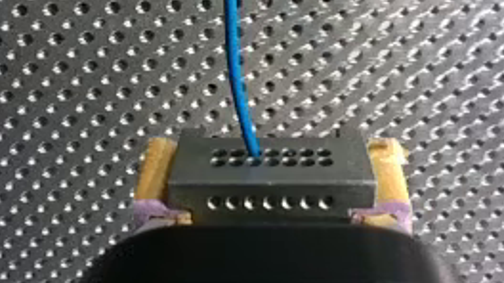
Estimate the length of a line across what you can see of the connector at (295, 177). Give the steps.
Real size ≈ 4.1 cm
Endpoints: (165, 177), (373, 177)
Size in the image = 373 - 165 = 208 px
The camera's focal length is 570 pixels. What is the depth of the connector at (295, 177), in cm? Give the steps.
Distance = focal length × real size / size in the image = 570 × 4.1 / 208 = 11.2 cm
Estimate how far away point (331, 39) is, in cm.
38.5
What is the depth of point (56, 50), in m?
0.385
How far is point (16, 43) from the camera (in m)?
0.383
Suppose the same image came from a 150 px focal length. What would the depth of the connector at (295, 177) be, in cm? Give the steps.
Distance = focal length × real size / size in the image = 150 × 4.1 / 208 = 3.0 cm
